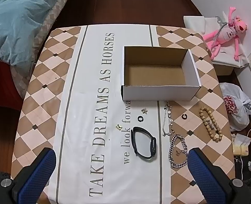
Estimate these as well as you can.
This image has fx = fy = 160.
[request] Give me the range from the camera to the point at [103, 45]. Measure in inches. Leave out the unit.
[reply] 19
[request] What's the depth of the black wristband at [143, 143] in this frame in inches? Leave out the unit.
[reply] 14
[request] Please compute the straight-line distance between the black wristband at [143, 143] and the point at [88, 14]. Measure in inches. Leave out the unit.
[reply] 53
[request] Report the depth value at the empty white cardboard box at [160, 73]. Measure in inches. Leave out the unit.
[reply] 17
[request] Estimate depth: the point at [51, 34]. Measure in inches. Leave out the unit.
[reply] 20
[request] How far does the camera sit from the point at [7, 139] in inches? Leave out the unit.
[reply] 31
[request] Measure the point at [51, 34] to the empty white cardboard box at [160, 73], straight line. Measure in inches. Leave out the unit.
[reply] 17
[request] Depth estimate for the point at [92, 7], please. Measure in inches. Leave out the unit.
[reply] 53
